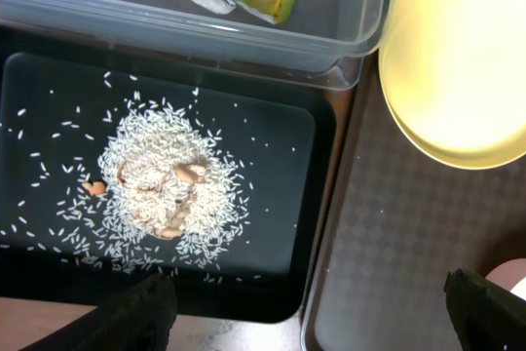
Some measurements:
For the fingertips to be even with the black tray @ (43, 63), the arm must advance 18.7 cm.
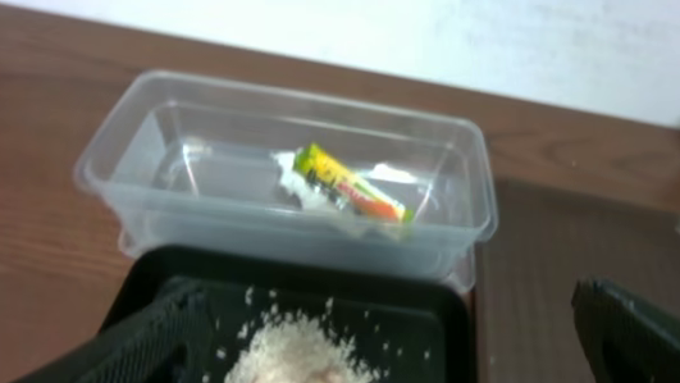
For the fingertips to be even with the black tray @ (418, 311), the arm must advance 20.5 cm.
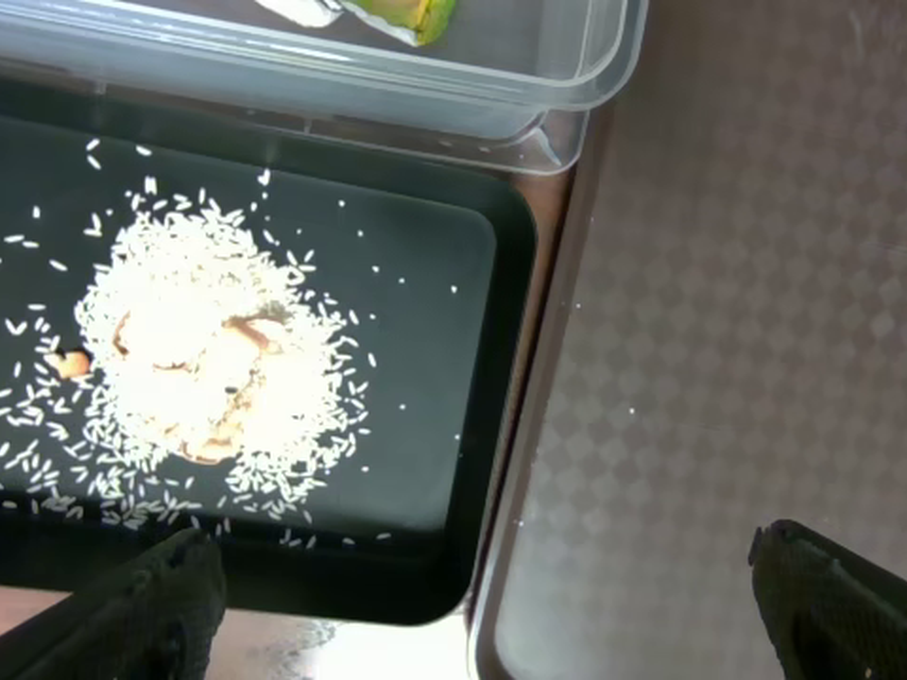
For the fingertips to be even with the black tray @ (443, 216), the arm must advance 20.0 cm.
